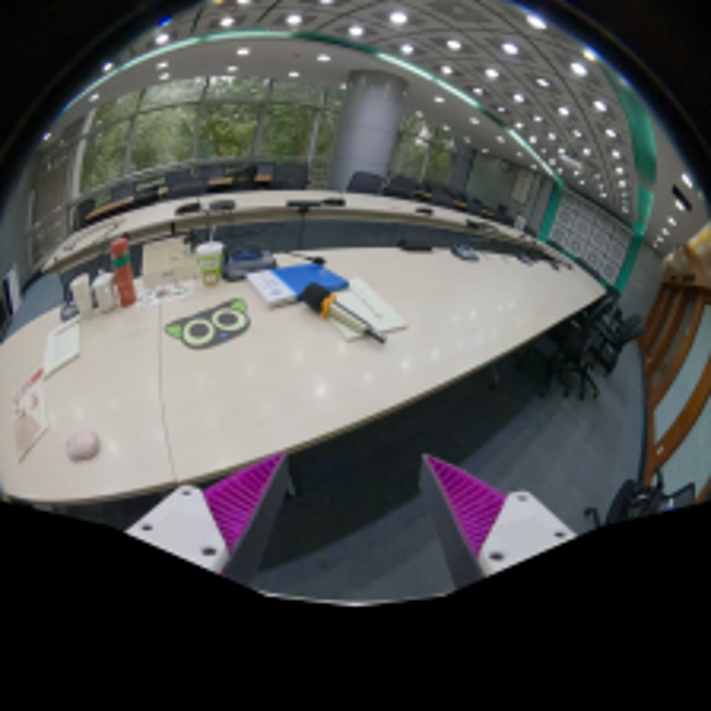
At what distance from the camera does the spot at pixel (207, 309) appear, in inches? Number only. 28.0
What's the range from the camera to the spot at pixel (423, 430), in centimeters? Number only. 148.7
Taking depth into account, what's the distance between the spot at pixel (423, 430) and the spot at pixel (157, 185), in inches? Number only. 131.2
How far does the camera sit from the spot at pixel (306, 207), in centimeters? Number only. 188.4
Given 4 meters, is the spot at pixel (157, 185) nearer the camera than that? Yes.
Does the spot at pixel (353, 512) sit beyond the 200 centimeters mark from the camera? No.
